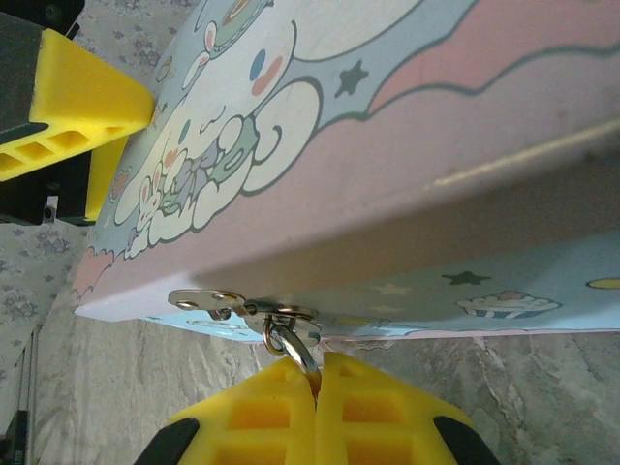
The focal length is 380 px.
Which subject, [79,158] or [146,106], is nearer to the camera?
[146,106]

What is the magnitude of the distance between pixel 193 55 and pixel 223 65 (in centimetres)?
3.9

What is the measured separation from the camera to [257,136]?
0.072 meters

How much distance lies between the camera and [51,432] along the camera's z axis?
0.342 m

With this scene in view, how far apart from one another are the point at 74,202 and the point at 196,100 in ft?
0.417

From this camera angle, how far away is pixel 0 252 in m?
0.577

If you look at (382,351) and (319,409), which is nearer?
(319,409)

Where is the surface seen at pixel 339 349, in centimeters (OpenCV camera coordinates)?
(1.0, 4.1, 13.3)

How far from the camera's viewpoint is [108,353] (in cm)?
30.7

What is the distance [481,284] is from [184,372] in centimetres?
18.5

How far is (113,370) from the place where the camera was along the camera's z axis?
286 mm

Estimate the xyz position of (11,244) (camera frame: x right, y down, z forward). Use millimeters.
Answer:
(-466, 18, 582)

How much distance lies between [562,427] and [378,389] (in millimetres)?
43

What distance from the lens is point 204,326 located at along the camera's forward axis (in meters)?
0.127

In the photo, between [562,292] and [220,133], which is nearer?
[562,292]

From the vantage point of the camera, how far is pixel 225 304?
3.33 inches

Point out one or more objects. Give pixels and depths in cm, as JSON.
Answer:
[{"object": "cartoon-printed tin box", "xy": [407, 127], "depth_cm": 4.7}, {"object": "padlock", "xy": [292, 343], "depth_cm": 8.5}, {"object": "hasp", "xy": [237, 305], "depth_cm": 8.6}]

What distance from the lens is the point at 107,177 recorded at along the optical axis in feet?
0.639
